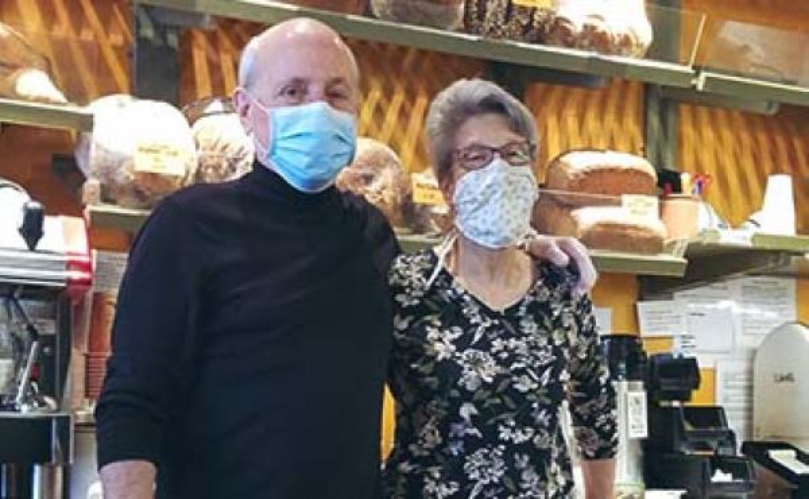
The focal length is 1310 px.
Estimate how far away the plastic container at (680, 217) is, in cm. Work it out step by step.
Endpoints: (680, 194), (680, 239)
Actual span ≈ 11.2 cm
Span in the image = 239 − 194 = 45 px
Depth = focal length × actual span ÷ span in the image = 1310 × 11.2 ÷ 45 = 326.0 cm
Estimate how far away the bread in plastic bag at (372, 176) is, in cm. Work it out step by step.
Endpoints: (337, 178), (403, 225)
Actual span ≈ 17.6 cm
Span in the image = √((403 − 337)² + (225 − 178)²) = 81 px
Depth = focal length × actual span ÷ span in the image = 1310 × 17.6 ÷ 81 = 284.6 cm
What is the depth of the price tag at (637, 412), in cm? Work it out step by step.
Endpoints: (636, 391), (638, 438)
Actual span ≈ 11.7 cm
Span in the image = √((638 − 636)² + (438 − 391)²) = 47 px
Depth = focal length × actual span ÷ span in the image = 1310 × 11.7 ÷ 47 = 326.1 cm
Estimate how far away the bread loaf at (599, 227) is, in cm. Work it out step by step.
Endpoints: (533, 215), (666, 237)
Actual span ≈ 32.5 cm
Span in the image = √((666 − 533)² + (237 − 215)²) = 135 px
Depth = focal length × actual span ÷ span in the image = 1310 × 32.5 ÷ 135 = 315.4 cm
